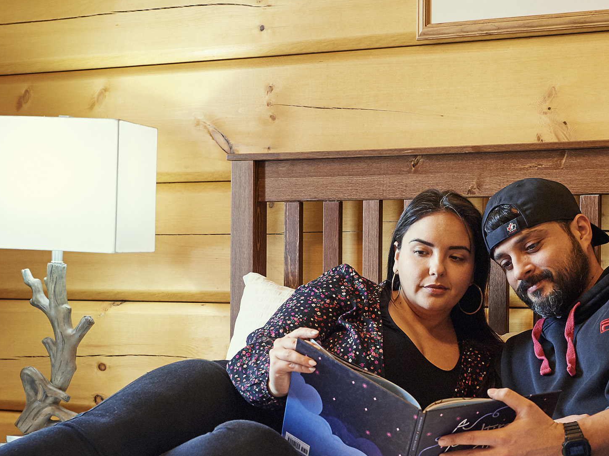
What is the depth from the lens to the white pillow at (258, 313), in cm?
181.2
